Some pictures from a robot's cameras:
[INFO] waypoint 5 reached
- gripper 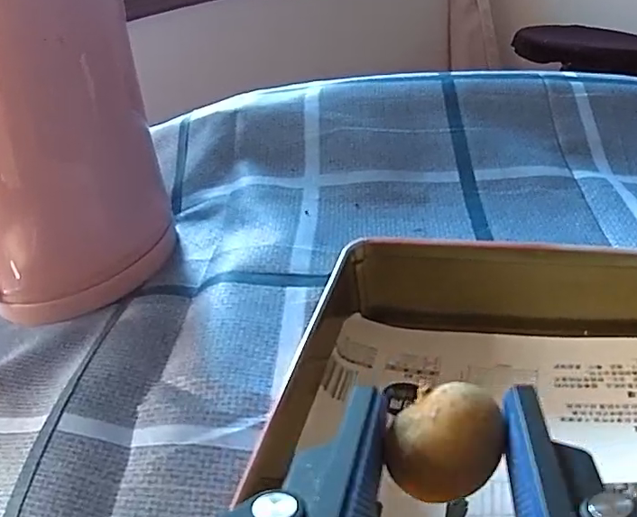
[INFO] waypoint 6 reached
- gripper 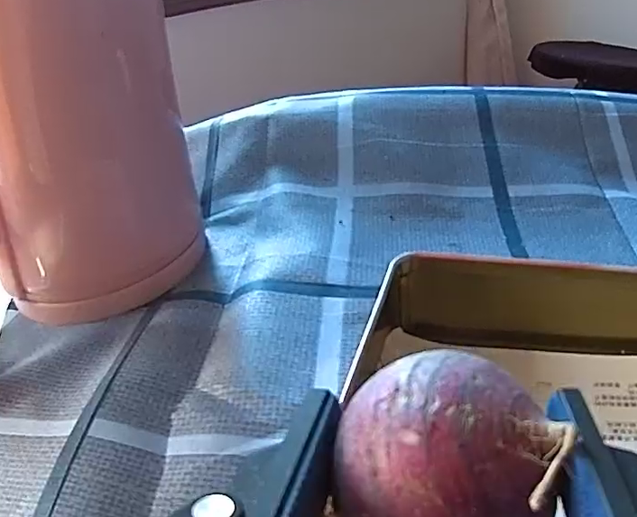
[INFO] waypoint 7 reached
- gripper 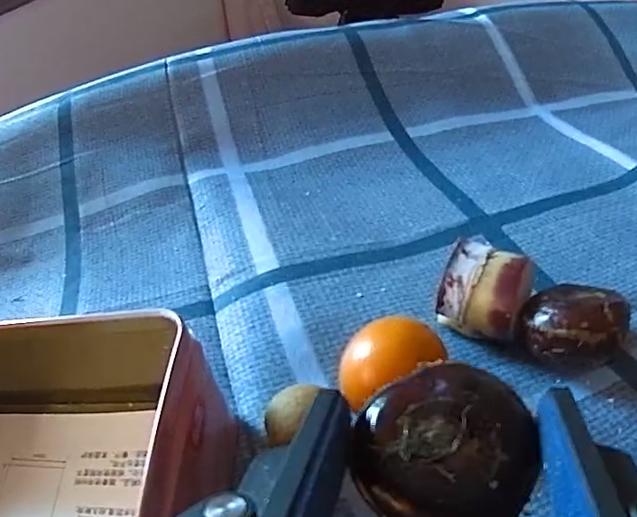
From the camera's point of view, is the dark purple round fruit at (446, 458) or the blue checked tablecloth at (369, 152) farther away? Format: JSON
{"estimate": "blue checked tablecloth"}
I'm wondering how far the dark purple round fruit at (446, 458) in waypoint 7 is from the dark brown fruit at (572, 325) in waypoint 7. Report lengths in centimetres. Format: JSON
{"estimate_cm": 8.4}
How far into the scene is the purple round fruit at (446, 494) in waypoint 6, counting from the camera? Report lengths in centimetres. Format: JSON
{"estimate_cm": 8.4}
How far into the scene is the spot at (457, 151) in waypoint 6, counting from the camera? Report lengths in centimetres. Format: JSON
{"estimate_cm": 37.8}
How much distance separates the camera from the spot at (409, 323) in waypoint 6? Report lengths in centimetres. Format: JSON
{"estimate_cm": 24.8}
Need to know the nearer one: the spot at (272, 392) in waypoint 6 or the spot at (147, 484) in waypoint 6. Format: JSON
{"estimate": "spot at (147, 484) in waypoint 6"}
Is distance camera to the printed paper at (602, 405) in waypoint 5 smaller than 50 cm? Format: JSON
{"estimate": true}
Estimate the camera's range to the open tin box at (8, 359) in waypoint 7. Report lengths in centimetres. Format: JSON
{"estimate_cm": 18.8}
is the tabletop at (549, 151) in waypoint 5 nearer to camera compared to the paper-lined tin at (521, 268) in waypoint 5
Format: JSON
{"estimate": false}
